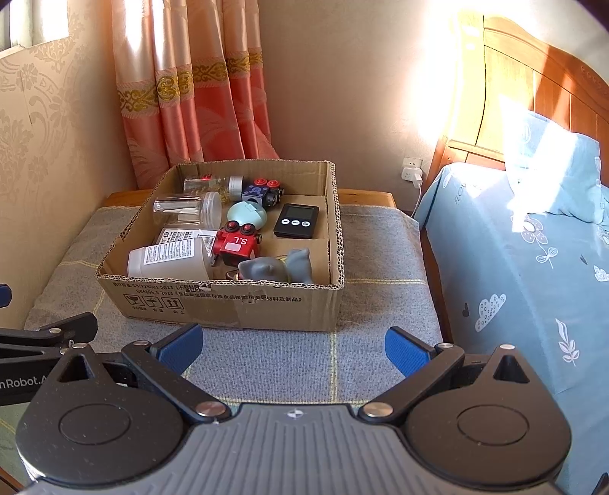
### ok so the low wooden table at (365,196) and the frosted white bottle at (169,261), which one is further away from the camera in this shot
The low wooden table

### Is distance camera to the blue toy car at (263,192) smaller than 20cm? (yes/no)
No

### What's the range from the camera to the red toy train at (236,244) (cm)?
About 32.4cm

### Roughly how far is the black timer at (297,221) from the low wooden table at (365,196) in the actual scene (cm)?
About 16.5cm

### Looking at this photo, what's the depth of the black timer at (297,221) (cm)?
About 38.5cm

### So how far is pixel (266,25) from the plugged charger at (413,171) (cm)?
About 83.8cm

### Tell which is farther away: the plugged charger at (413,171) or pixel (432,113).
The plugged charger at (413,171)

